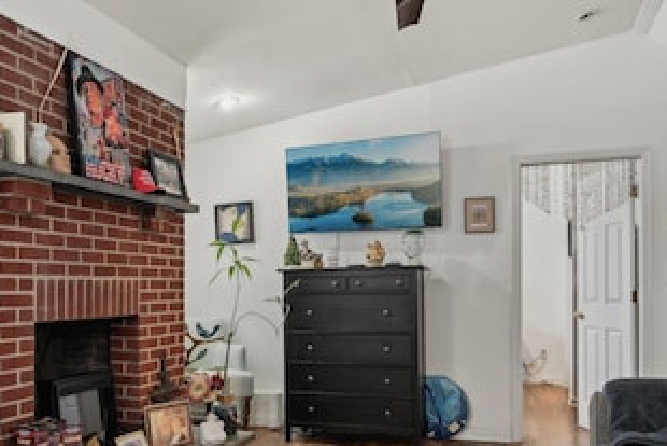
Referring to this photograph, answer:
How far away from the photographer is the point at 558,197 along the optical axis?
25.3 ft

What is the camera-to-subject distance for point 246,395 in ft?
18.3

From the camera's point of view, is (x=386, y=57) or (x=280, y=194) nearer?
(x=386, y=57)

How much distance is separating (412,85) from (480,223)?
1133mm

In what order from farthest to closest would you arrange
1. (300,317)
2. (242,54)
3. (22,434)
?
(300,317) > (242,54) > (22,434)

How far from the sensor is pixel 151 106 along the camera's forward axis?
12.7ft

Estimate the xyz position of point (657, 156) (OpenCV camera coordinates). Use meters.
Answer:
(2.12, -0.44, 5.23)

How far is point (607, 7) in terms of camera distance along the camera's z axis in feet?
15.2

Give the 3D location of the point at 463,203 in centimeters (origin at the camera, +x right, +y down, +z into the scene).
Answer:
(92, -14, 549)

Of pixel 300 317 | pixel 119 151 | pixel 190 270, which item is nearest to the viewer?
pixel 119 151

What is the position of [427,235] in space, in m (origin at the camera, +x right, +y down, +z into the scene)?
(0.66, 0.10, 5.52)

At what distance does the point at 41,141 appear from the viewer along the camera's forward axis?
8.80 feet

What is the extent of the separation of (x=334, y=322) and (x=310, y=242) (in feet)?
2.71

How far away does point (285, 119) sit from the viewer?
5.87 meters

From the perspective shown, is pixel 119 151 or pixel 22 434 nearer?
pixel 22 434

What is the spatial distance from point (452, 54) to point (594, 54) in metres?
1.04

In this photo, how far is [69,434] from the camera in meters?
2.70

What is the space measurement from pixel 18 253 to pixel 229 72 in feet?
7.15

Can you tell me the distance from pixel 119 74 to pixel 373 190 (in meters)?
2.46

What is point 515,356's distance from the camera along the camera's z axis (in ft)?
17.6

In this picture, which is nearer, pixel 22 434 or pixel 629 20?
pixel 22 434

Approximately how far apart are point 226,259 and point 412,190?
5.32 ft

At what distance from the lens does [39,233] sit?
284cm
